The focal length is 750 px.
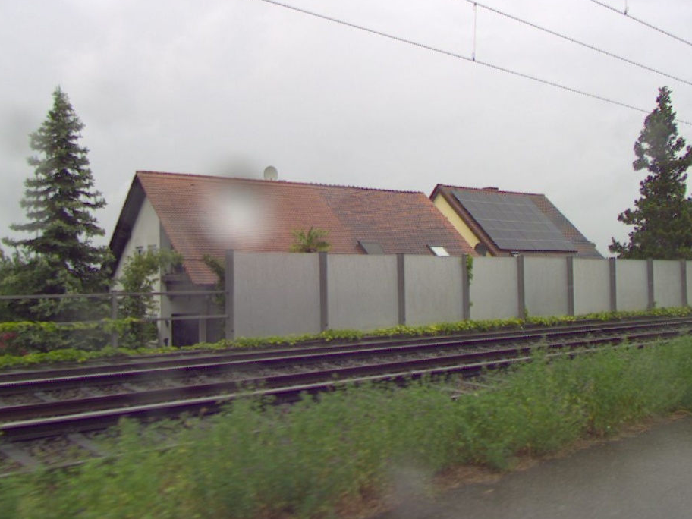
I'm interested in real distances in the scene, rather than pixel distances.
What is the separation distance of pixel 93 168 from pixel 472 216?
90.9 ft

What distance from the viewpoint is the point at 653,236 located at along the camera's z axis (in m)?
48.1

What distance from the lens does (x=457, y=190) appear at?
4818cm

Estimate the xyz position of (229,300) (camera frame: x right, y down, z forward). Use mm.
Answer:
(-2269, 765, 14433)

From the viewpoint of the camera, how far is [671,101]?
49.4 meters

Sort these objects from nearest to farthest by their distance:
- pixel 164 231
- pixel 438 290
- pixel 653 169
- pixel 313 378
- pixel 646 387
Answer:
pixel 646 387 → pixel 313 378 → pixel 438 290 → pixel 164 231 → pixel 653 169

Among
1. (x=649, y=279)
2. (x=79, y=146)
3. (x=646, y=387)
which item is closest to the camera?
(x=646, y=387)

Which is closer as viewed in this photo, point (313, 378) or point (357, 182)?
point (313, 378)

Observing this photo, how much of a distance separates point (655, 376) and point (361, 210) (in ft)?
107

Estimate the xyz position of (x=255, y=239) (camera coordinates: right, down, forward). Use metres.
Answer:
(-4.05, -0.86, 33.12)

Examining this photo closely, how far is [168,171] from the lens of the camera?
112ft

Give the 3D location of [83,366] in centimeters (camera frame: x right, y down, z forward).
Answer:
(-406, 159, 1128)

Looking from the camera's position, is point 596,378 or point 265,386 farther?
point 265,386

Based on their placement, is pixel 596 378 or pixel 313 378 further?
pixel 313 378

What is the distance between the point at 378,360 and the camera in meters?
13.6

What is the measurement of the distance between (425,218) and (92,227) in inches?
862

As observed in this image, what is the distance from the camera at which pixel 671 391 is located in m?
7.84

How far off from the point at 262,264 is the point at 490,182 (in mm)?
39411

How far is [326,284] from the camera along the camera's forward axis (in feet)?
53.2

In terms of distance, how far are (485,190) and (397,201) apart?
10.1 meters

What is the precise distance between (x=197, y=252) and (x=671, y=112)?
33164mm

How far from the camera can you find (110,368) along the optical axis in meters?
11.6

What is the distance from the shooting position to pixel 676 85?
49496 mm
